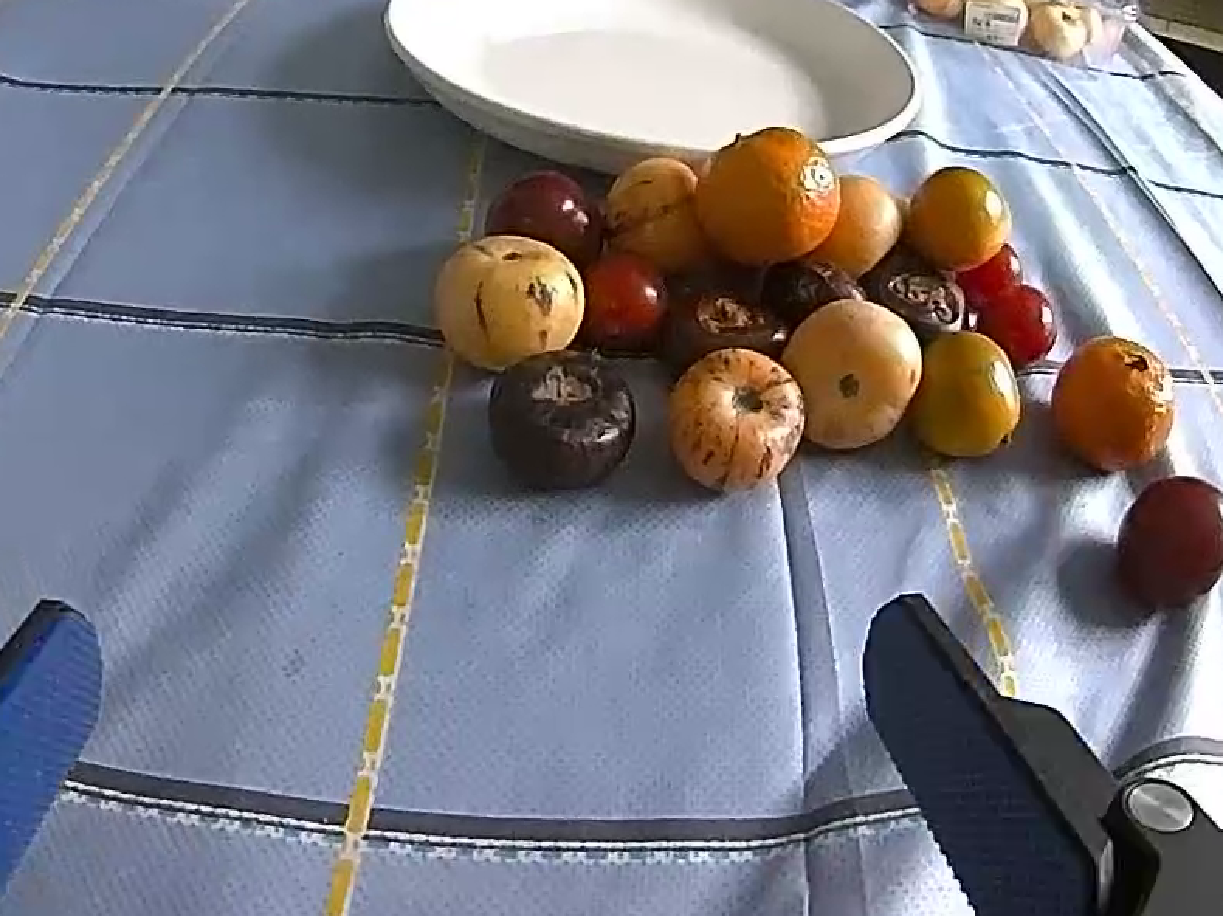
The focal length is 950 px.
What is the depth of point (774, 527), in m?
0.255
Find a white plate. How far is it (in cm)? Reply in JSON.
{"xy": [588, 55], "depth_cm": 47.7}
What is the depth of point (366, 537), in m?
0.249
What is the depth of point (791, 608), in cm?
23.4
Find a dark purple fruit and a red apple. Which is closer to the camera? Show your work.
Dark purple fruit: pixel (561, 411), depth: about 25.7 cm
Red apple: pixel (544, 202), depth: about 31.3 cm
Compare the depths: 25.7 < 31.3
Closer to the camera: dark purple fruit
